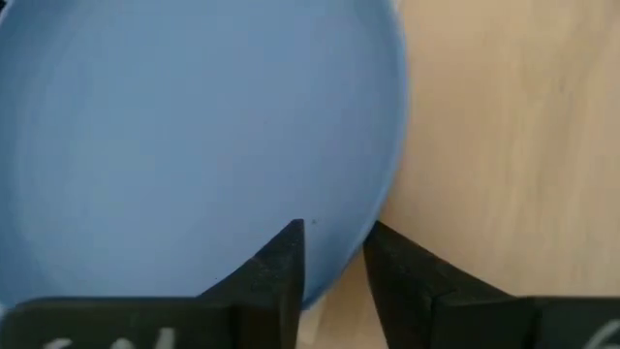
Estimate the camera's range to point (25, 185).
That's 16.7 cm.

Say how far point (230, 66) is from point (355, 300).
My estimate is 11.9 cm.

Is point (230, 66) further back in the scene than point (578, 218)? Answer yes or no.
Yes

Range to point (199, 205)?
Approximately 14.6 cm.

What's the camera depth reading for point (186, 74)?
Somewhere near 15.7 cm.

Depth of point (355, 300) from the viewer?
The camera is 12.2 cm from point (355, 300).

